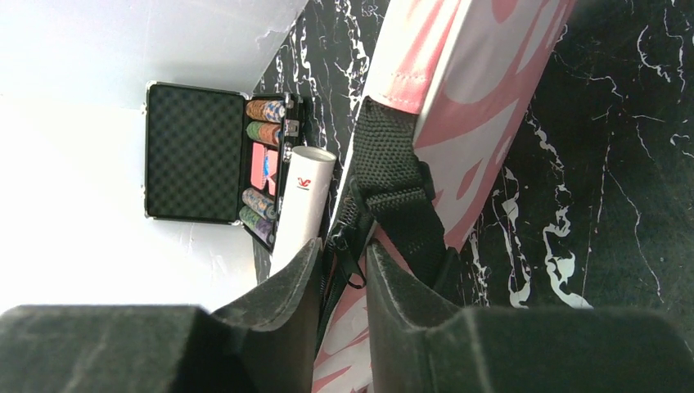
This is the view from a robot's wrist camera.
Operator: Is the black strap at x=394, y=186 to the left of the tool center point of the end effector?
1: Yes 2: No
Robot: 2
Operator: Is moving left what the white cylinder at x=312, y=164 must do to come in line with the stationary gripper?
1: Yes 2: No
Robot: 2
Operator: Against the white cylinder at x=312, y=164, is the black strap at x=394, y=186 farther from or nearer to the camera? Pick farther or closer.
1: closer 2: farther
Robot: 1
